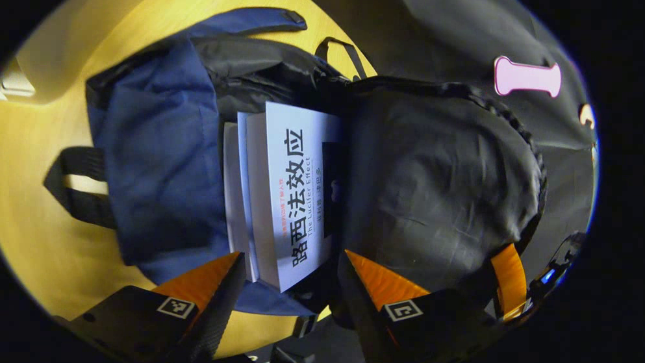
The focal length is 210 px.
Is point (x=266, y=28) set back farther from the camera than point (x=377, y=279)? Format: JSON
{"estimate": true}
Camera distance of the open bag at (x=158, y=151), in centimetres? Format: JSON
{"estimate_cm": 11.0}
Where along the depth axis is point (x=232, y=74), counting from the camera, in centimetres? Format: JSON
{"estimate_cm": 14.0}
What distance is point (x=228, y=33) from the camera at, in centimetres? Format: JSON
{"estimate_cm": 14.3}
Check which of point (x=238, y=49) and point (x=410, y=61) is farther from the camera. Format: JSON
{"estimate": "point (x=410, y=61)"}
How far does point (x=410, y=61) sit from the open bag at (x=158, y=151), in centimetres? Format: JSON
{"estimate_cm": 55.2}
Distance of point (x=254, y=65) from the lens, in centimetres? Format: JSON
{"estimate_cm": 14.4}
